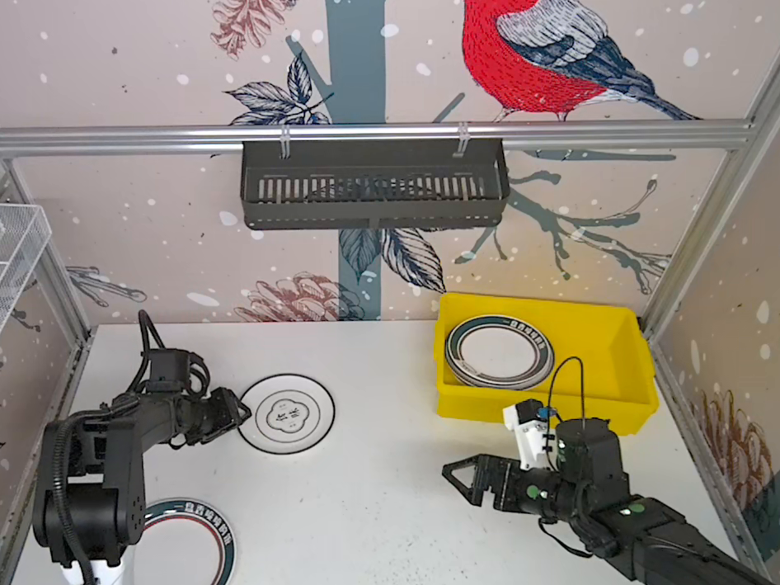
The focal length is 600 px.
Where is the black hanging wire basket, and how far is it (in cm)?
(307, 186), 110.4 cm
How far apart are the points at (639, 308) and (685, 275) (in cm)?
11.1
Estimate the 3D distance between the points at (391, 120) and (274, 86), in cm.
19.6
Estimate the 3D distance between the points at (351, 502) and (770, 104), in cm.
89.3
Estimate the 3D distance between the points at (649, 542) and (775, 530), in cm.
52.0
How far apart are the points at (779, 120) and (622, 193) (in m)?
0.24
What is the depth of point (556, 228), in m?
1.13
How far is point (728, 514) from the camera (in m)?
1.02
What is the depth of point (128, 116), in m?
0.95
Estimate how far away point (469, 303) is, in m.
1.21
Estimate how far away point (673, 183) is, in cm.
105.2
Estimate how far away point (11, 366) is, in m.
1.05
